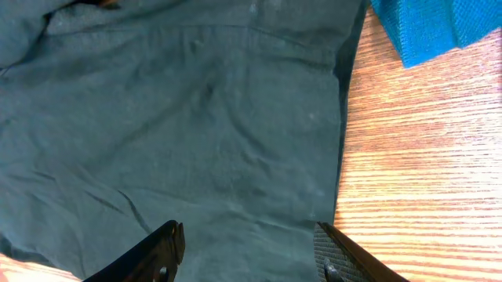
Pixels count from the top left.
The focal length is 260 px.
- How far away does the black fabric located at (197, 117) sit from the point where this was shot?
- 17.7 centimetres.
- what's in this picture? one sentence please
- a dark piece of cloth is spread out on a light wooden surface, with a bit of bright blue cloth in the top right corner and two black gripper fingers at the bottom.
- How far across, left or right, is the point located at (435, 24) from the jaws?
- Right 7.8 centimetres.
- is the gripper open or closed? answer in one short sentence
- the gripper is open.
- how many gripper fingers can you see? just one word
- two
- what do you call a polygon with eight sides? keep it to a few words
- an octagon
